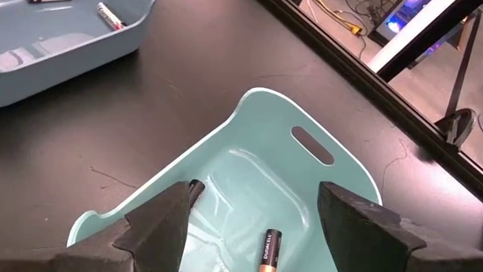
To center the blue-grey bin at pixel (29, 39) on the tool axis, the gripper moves 220 millimeters left and 54 millimeters up.
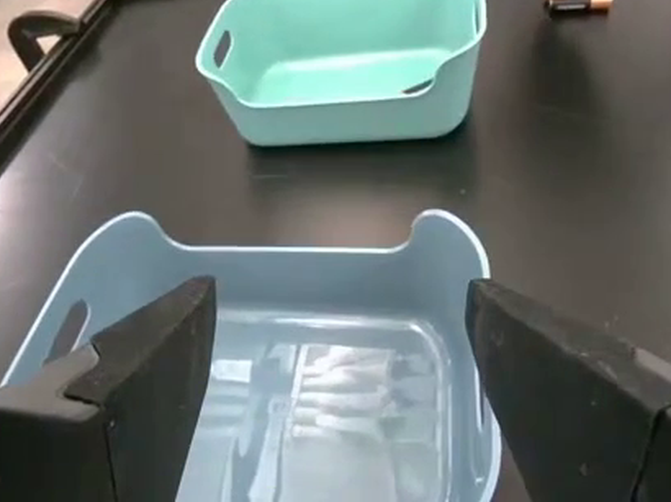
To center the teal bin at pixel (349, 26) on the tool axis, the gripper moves 40 millimeters right and 50 millimeters up.
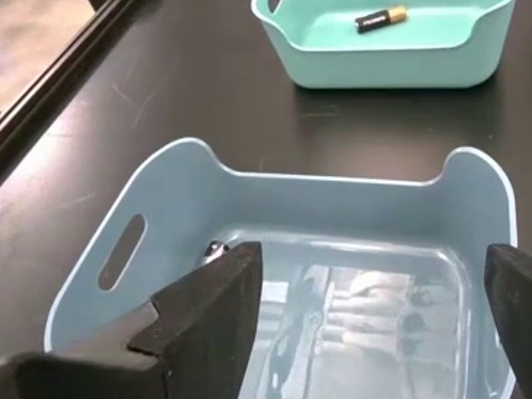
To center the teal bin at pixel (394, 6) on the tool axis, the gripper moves 54 millimeters right and 64 millimeters up.
